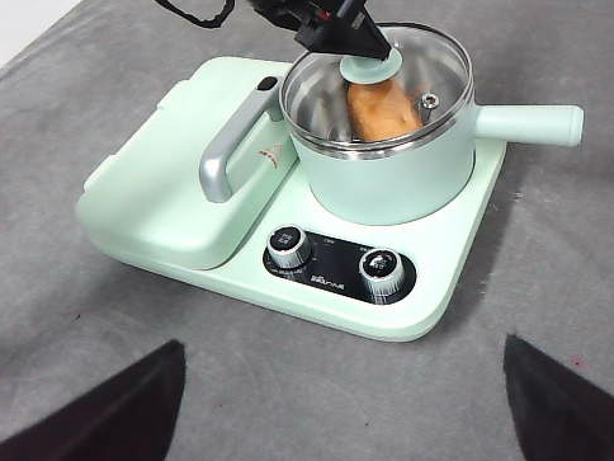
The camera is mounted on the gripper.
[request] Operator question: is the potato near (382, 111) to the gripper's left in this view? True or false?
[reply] false
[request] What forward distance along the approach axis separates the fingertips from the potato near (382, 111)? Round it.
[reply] 35cm
